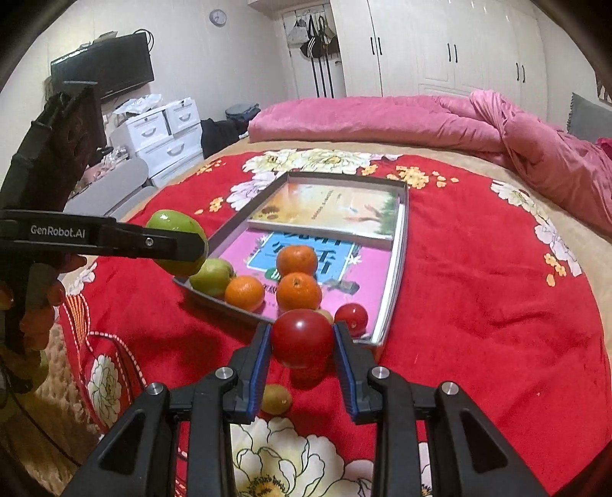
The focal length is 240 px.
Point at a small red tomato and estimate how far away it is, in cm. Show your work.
Position in the image: (352, 316)
Endpoints: (340, 306), (366, 329)
Span in pixels = sqrt((366 - 340)^2 + (329 - 306)^2) = 35 px
True span ≈ 2.9 cm
Distance = focal length * true span / span in pixels = 240 * 2.9 / 35 = 19.9 cm
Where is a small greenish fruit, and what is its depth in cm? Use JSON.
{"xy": [276, 398], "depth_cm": 15.6}
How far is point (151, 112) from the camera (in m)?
0.98
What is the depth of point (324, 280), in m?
0.25
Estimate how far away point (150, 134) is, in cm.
104.3
